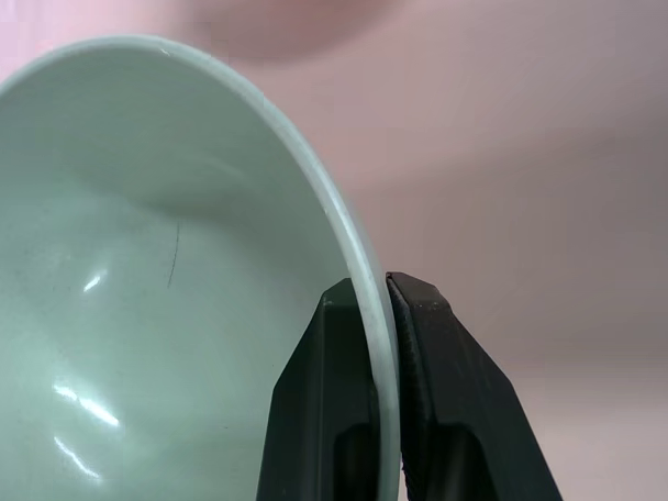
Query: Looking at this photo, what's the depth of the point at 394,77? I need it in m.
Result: It's 0.167 metres away.
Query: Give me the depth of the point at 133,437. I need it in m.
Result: 0.138 metres from the camera.
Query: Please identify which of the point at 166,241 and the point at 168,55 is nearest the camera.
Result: The point at 168,55, I think.
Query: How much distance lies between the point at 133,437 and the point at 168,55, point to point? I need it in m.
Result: That's roughly 0.119 metres.
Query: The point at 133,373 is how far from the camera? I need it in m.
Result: Estimated at 0.138 metres.
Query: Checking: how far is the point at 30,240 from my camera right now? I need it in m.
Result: Roughly 0.133 metres from the viewpoint.
